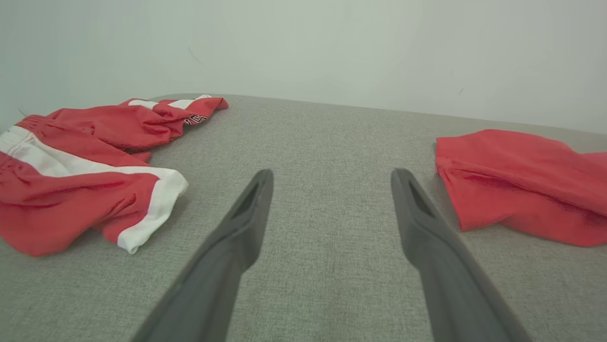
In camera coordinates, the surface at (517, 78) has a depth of 59.2 centimeters.
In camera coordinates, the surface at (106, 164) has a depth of 26.5 centimeters.
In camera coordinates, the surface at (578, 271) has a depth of 20.9 centimeters.
